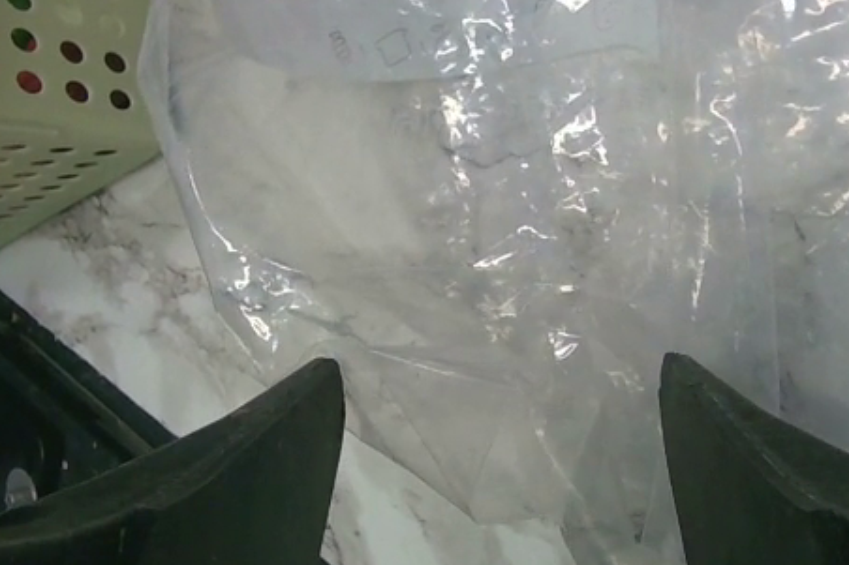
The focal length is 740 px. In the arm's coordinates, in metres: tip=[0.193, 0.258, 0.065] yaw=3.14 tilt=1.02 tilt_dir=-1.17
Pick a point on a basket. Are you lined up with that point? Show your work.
Basket: at (32, 109)
Going straight down, the gripper lands at: (614, 357)
Gap right in the picture ≈ -0.178 m
Gap up in the picture ≈ 0.080 m
Picture right, in the arm's axes = (cos(yaw), sin(yaw)) = (cos(3.14), sin(3.14)) = (-1.000, 0.002)
Picture up, in the arm's axes = (-sin(yaw), cos(yaw)) = (-0.002, -1.000)
Move = gap right × picture right + gap up × picture up = -0.178 × (-1.000, 0.002) + 0.080 × (-0.002, -1.000) = (0.178, -0.080) m
New position = tip + move = (0.193, 0.258) + (0.178, -0.080) = (0.371, 0.178) m
Length of the move = √(0.178² + (-0.080)²) = 0.195 m
Lined up (within 0.02 m)? 0.195 ≥ 0.02, so no
